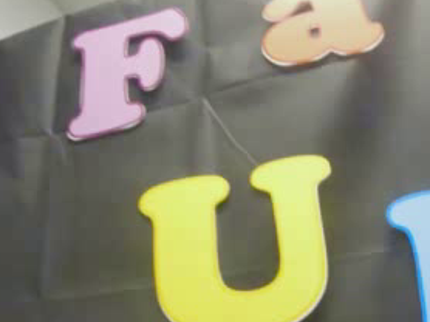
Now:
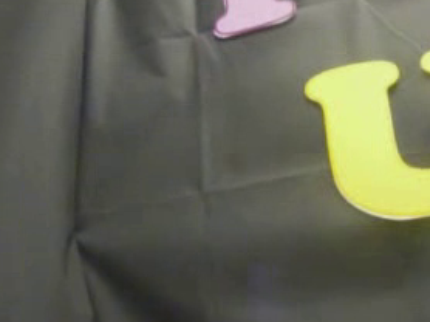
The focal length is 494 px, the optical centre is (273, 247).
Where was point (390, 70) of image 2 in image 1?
[220, 185]
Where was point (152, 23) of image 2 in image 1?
[14, 120]
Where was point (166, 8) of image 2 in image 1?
[28, 104]
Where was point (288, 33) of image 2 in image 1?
[135, 138]
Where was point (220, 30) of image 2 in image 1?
[73, 132]
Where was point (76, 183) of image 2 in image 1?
out of view
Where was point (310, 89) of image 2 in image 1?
[143, 202]
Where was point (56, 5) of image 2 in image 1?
out of view
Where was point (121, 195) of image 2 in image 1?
out of view
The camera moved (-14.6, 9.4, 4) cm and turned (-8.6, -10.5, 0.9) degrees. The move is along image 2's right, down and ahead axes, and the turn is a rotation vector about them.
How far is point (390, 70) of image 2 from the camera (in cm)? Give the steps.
In image 1: (220, 185)
Lens distortion: too large to triangulate
Estimated depth: about 81.2 cm
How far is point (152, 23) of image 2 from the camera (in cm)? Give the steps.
In image 1: (14, 120)
Lens distortion: too large to triangulate
Estimated depth: about 104.5 cm
